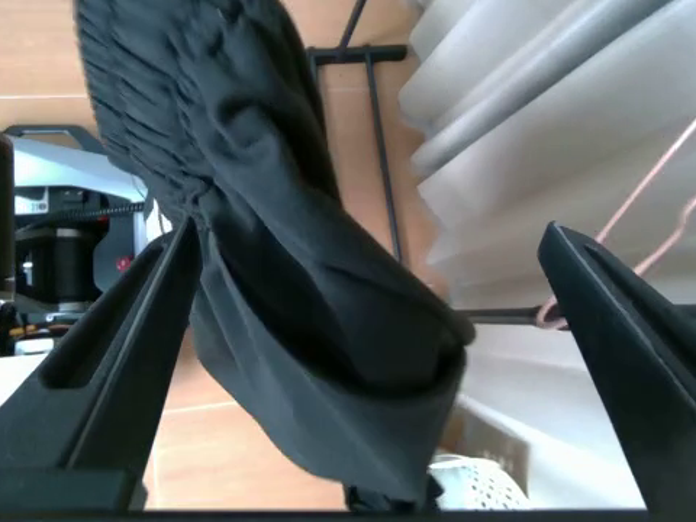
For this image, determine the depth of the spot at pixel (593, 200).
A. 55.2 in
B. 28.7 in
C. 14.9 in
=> B.
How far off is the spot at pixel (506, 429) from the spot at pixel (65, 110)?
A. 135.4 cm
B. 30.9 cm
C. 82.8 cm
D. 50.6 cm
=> A.
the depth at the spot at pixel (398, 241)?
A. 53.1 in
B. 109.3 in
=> A.
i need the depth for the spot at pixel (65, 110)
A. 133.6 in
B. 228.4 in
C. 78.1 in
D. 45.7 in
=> D.
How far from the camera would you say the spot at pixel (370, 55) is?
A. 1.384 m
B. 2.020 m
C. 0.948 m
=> A.
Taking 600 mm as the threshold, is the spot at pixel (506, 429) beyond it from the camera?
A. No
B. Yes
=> B.
